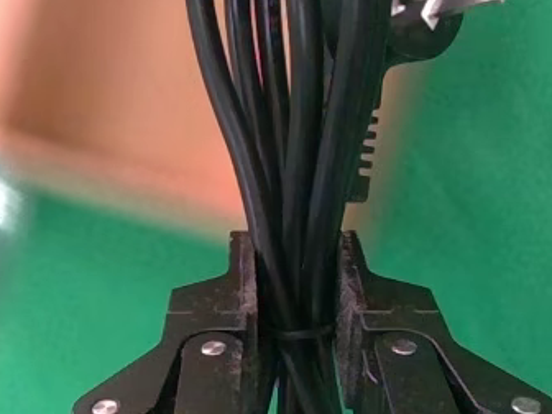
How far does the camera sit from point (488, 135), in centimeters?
27.7 cm, roughly.
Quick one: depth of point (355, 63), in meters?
0.133 m, roughly.
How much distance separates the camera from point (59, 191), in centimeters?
The depth is 35.4 cm.
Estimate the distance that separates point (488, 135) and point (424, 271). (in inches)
Straight line: 2.3 in.
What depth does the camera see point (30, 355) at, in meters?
The camera is 0.349 m from point (30, 355).
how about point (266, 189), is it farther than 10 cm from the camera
yes
